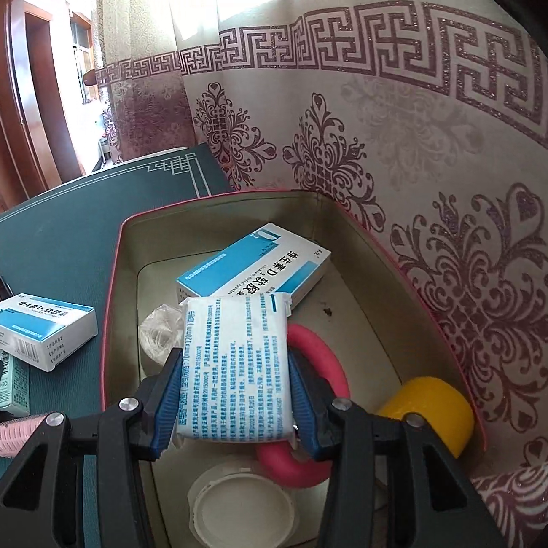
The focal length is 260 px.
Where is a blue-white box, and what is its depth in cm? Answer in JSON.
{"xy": [271, 259], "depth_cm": 19.6}
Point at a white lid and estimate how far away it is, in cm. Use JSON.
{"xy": [238, 510], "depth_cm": 9.6}
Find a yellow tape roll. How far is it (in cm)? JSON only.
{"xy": [430, 396], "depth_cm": 9.4}
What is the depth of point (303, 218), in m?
0.228
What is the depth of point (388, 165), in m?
0.122
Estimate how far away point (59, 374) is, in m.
0.167
